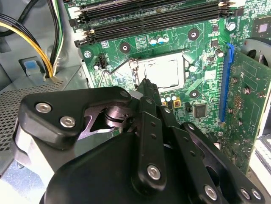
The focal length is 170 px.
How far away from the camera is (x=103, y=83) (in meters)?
0.211

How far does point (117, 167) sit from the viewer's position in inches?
2.61

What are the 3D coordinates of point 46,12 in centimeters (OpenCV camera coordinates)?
(-9.5, -9.4, 17.6)

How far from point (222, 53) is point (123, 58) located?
0.109 meters

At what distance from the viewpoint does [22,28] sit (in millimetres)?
142

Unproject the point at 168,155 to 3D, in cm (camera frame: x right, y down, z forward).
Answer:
(1.7, 2.8, 8.6)

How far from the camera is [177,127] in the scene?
0.112 meters

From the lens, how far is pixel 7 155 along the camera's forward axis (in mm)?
93

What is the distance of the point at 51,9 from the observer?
6.45 inches

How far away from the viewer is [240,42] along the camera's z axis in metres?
0.183

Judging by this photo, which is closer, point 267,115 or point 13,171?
point 13,171

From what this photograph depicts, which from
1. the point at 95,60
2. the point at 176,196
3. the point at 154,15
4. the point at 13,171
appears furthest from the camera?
the point at 95,60

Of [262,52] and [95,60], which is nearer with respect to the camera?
[262,52]

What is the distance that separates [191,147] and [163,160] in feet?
0.085

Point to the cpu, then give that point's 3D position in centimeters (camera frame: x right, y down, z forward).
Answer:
[163, 72], at (3.3, -3.4, 19.7)

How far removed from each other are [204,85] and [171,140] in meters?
0.141

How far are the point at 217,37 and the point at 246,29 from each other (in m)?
0.030

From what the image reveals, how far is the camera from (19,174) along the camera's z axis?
9.1 cm
